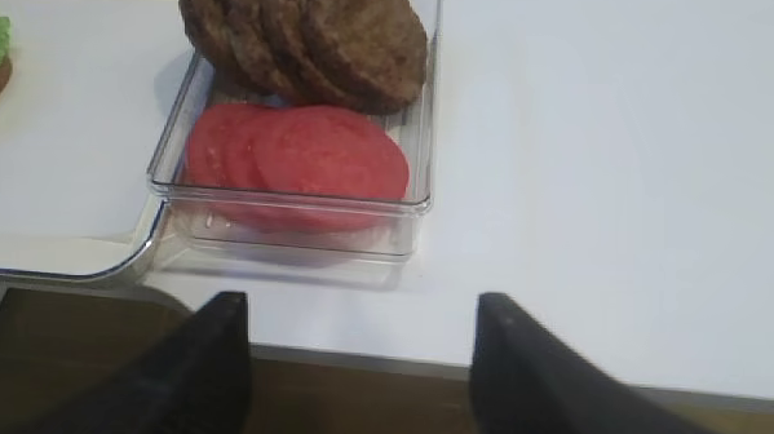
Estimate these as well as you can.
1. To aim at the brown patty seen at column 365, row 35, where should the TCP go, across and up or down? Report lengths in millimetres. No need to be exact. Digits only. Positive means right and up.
[3, 34]
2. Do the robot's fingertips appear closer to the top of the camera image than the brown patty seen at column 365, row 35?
no
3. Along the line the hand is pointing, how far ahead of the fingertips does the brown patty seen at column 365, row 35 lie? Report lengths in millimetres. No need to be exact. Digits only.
267
